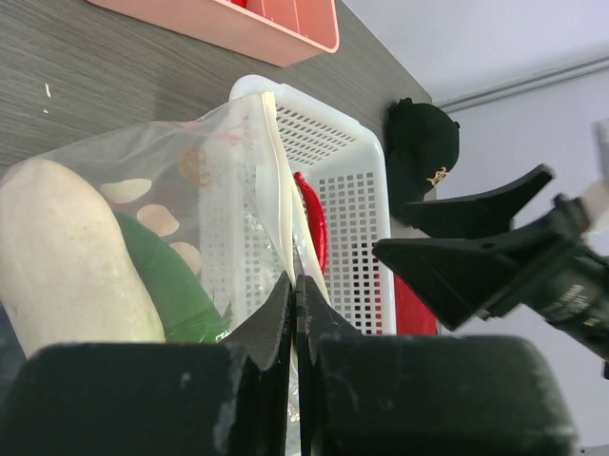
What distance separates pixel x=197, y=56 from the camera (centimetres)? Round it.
41 centimetres
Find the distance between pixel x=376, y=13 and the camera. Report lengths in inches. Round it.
28 inches
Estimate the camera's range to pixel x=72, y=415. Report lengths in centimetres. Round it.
3 centimetres
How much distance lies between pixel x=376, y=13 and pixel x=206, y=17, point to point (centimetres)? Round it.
47 centimetres
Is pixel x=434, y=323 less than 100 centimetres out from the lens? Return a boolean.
True
